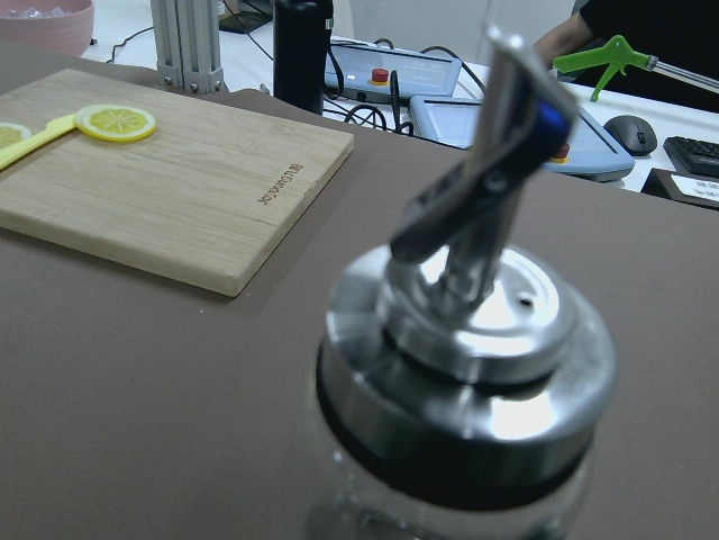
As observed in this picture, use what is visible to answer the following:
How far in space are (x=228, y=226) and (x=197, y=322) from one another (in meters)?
0.08

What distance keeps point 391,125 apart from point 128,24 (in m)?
0.72

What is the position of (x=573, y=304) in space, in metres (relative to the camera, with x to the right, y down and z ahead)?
(0.038, 0.006, 0.092)

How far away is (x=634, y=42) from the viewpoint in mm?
1307

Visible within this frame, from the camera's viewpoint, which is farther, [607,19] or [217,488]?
[607,19]

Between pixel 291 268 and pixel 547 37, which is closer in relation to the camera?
pixel 291 268

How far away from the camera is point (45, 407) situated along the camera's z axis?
0.830 ft

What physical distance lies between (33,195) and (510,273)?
14.97 inches

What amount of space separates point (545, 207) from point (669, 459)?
0.25 metres

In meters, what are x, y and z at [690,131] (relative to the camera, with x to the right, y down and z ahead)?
(0.601, -0.250, 0.945)

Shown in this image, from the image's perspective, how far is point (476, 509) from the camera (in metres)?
0.09

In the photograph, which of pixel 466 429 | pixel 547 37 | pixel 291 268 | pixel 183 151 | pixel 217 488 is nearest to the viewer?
pixel 466 429

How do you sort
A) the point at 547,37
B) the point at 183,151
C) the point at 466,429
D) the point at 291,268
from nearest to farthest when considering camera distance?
the point at 466,429, the point at 291,268, the point at 183,151, the point at 547,37

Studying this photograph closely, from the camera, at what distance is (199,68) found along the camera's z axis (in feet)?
1.84

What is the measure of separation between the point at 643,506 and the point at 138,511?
9.02 inches

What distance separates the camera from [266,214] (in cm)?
37.7

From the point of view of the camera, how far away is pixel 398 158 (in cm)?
50.5

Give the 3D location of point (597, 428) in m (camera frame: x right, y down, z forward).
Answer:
(0.127, 0.086, 0.279)

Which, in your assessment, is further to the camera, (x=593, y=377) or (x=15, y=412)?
(x=15, y=412)

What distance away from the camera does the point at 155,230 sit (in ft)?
1.15

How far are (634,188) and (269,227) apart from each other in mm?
594

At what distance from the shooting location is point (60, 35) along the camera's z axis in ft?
2.70

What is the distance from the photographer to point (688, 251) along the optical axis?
0.43 meters
